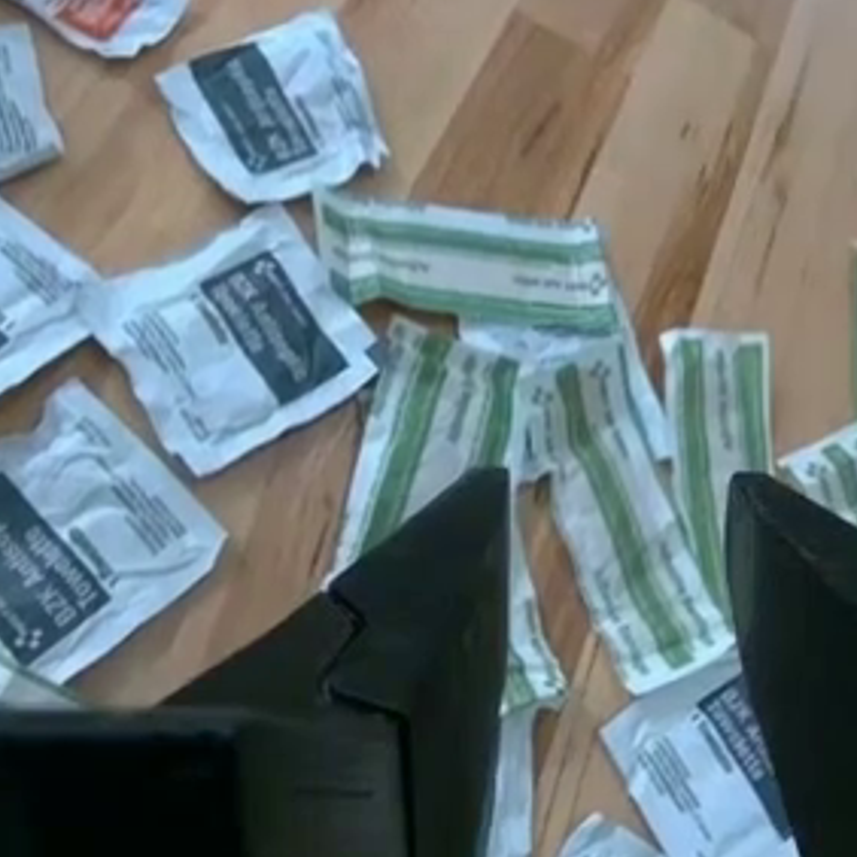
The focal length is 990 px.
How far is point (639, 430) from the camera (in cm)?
26.3
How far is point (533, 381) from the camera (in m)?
0.26
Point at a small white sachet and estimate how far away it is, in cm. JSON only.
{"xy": [271, 110], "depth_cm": 26.2}
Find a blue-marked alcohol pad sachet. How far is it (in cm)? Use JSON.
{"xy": [50, 539], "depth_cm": 20.0}
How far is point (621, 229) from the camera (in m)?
0.29
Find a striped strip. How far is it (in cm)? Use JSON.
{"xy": [609, 493], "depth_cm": 25.2}
